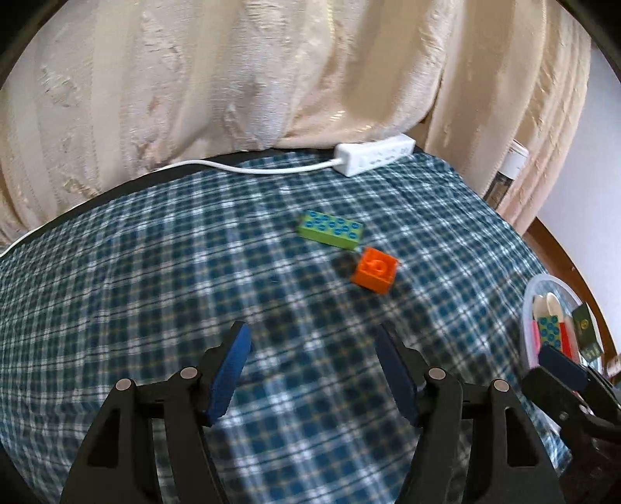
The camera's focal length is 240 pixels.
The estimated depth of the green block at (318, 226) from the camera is 0.241 meters.
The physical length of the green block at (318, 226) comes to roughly 0.065 meters.
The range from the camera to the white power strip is 0.326 meters.
